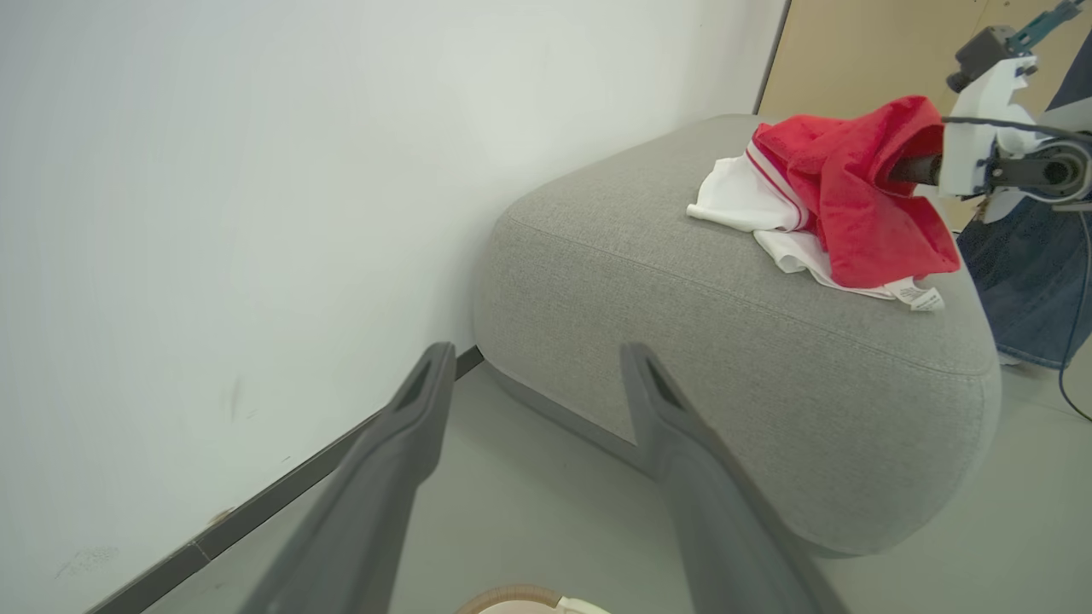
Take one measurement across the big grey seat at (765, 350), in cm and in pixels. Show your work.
True size: about 51.0 cm
Edges: (541, 186), (957, 490)
Size in the image = sqrt((957 - 541)^2 + (490 - 186)^2) = 515 px
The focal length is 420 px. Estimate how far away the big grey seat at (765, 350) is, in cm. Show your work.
Depth = focal length * true size / size in the image = 420 * 51.0 / 515 = 41.6 cm
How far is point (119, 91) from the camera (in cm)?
26.3
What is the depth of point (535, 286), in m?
0.484
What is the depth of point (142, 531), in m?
0.387
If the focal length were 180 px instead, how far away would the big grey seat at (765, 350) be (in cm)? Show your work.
Depth = focal length * true size / size in the image = 180 * 51.0 / 515 = 17.8 cm
